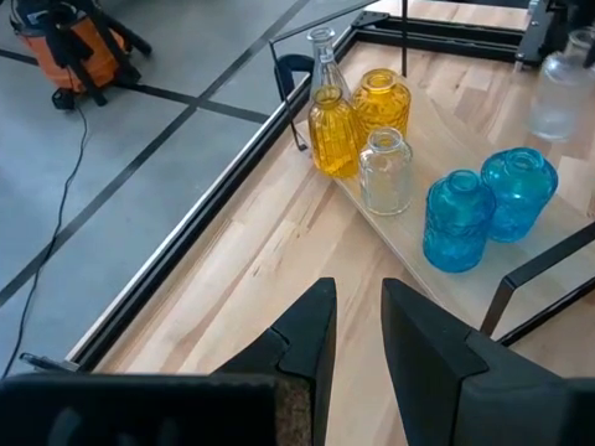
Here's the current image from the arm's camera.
**Question:** Would tapping the blue vase at pixel <460, 203> from the left move it closer to the middle of the image?
A. yes B. no
**Answer:** B

**Question:** Turning the camera which way, left or right, would fail to move the blue vase at pixel <460, 203> toward the centre of the frame?
A. right B. left
**Answer:** B

**Question:** If this picture were rotated 90 degrees counterclockwise, which of the amber vase at pixel <336, 129> or the blue vase at pixel <460, 203> would be further left?
A. the amber vase B. the blue vase
**Answer:** A

